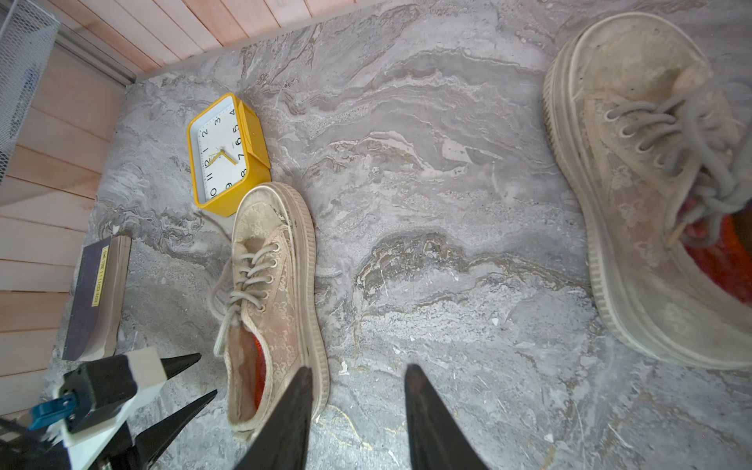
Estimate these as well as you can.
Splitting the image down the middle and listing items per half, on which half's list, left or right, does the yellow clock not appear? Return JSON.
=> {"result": "right"}
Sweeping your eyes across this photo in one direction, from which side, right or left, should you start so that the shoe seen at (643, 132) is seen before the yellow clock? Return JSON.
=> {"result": "right"}
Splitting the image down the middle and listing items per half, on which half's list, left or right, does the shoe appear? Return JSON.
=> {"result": "right"}
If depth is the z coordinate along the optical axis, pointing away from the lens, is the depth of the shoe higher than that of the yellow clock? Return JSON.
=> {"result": "no"}
